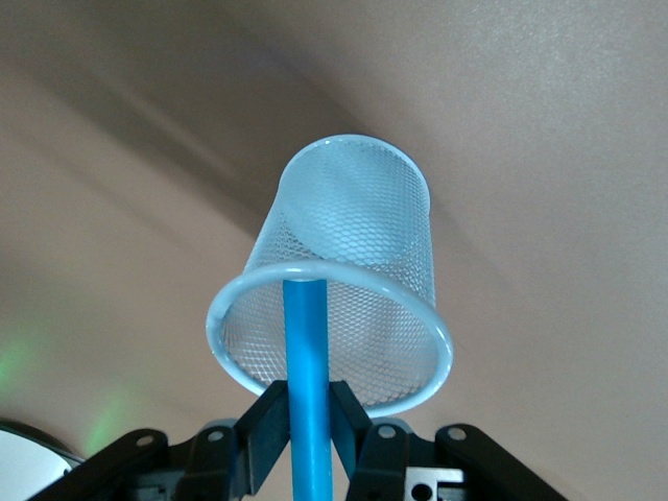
- Pixel (382, 459) or the bright blue marker at pixel (306, 346): which one is farther away from the camera?
[1] pixel (382, 459) [2] the bright blue marker at pixel (306, 346)
- 2
- Estimate, in the real 3D scene, the distance from the bright blue marker at pixel (306, 346) to pixel (19, 313).
[1] 31 cm [2] 62 cm
- 1
- Is pixel (272, 371) located more distant from the camera compared to pixel (19, 313)?
[1] Yes [2] No
- 2
- How far is it from pixel (272, 371) over to pixel (387, 67)?
[1] 5 cm [2] 3 cm [3] 8 cm [4] 14 cm
- 4
